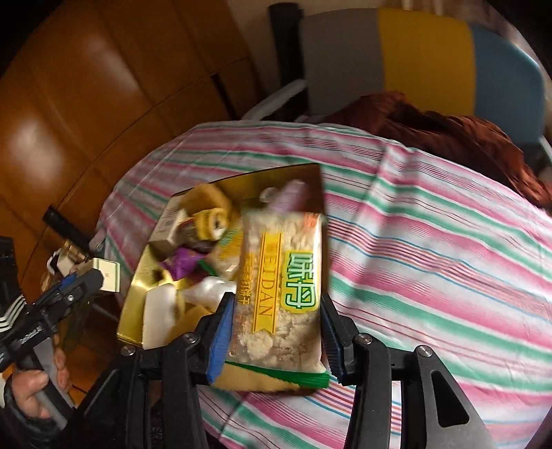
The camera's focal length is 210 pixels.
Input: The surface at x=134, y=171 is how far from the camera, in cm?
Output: The surface at x=134, y=171 sits about 68 cm away.
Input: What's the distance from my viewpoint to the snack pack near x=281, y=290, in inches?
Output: 4 in from the camera.
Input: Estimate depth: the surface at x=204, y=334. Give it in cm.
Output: The camera is 8 cm from the surface at x=204, y=334.
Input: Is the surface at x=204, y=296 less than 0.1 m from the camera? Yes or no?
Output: no
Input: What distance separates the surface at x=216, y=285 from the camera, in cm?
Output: Roughly 23 cm.
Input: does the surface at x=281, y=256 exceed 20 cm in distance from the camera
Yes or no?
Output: no
